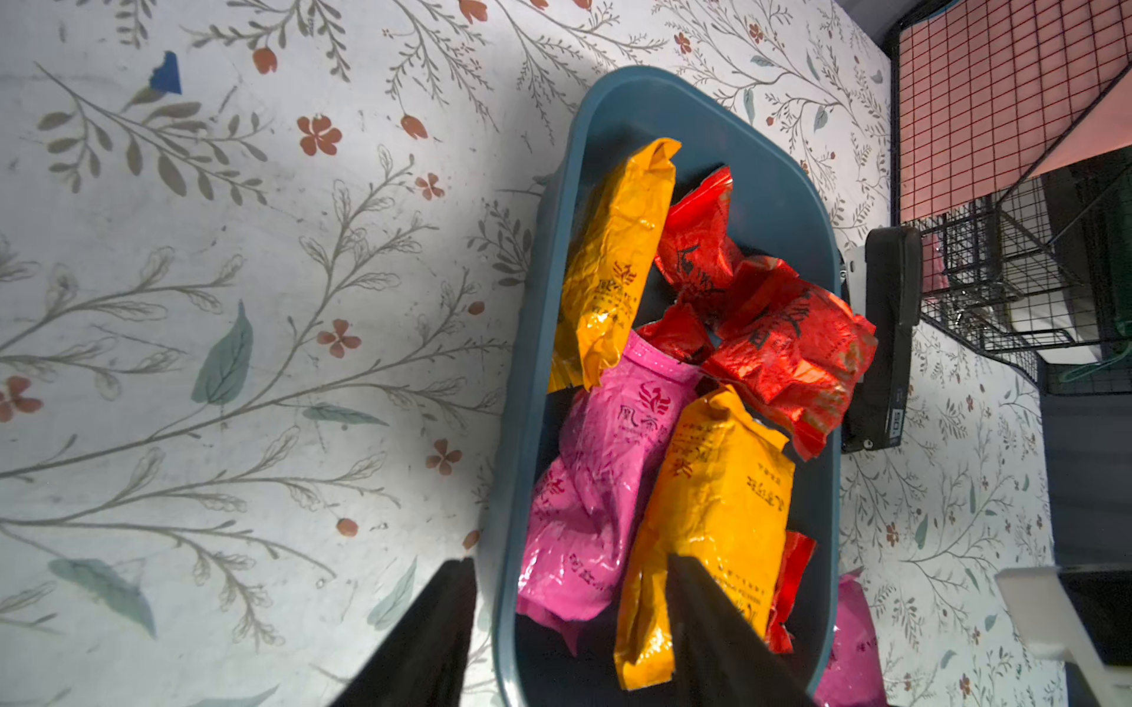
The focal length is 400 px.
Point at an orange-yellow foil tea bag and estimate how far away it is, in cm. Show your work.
Position in the image: (611, 256)
Edge pixels: (569, 386), (646, 147)
Size in pixels = √((646 − 569)² + (386 − 147)²) = 251 px
True size ≈ 9.8 cm
Depth = focal length × true size ÷ size in pixels = 400 × 9.8 ÷ 251 = 15.6 cm
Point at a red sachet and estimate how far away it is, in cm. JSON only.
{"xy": [678, 334], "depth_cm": 19.9}
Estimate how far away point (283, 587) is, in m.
0.142
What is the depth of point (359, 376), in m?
0.161
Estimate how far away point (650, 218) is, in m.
0.159
